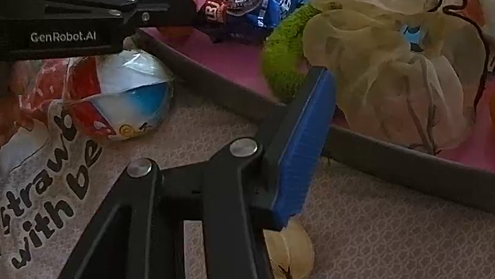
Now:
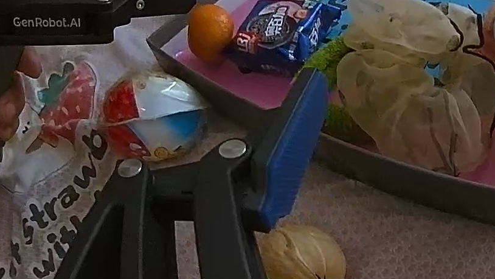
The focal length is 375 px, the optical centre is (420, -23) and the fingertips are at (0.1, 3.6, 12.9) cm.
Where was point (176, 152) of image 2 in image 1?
[141, 130]
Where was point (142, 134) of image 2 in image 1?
[105, 111]
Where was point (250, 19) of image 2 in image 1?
out of view
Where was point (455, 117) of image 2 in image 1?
[434, 86]
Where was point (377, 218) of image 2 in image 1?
[351, 202]
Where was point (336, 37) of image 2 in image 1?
[309, 1]
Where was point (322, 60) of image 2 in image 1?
[292, 26]
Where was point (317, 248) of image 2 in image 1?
[281, 237]
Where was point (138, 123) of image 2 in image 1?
[100, 99]
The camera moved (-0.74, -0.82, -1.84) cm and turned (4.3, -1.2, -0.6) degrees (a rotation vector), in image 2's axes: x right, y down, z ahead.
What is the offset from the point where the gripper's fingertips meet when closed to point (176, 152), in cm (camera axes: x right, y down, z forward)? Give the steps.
In image 1: (141, 130)
Lens distortion: too large to triangulate
Estimated depth ≈ 15.5 cm
Right of the camera ≈ -13.3 cm
Down from the camera ≈ 9.5 cm
From the fingertips = (right, down, depth) − fingertips = (-13.3, 9.5, 15.5) − (0.1, 3.6, 12.9) = (-13.4, 5.9, 2.6) cm
If I closed now, would that point be between the fingertips? no
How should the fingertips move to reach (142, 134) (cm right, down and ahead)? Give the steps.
In image 1: (105, 111)
Lens distortion: too large to triangulate
Estimated depth ≈ 14.0 cm
Right of the camera ≈ -14.3 cm
Down from the camera ≈ 8.1 cm
From the fingertips = (right, down, depth) − fingertips = (-14.3, 8.1, 14.0) − (0.1, 3.6, 12.9) = (-14.4, 4.5, 1.1) cm
If I closed now, would that point be between the fingertips? no
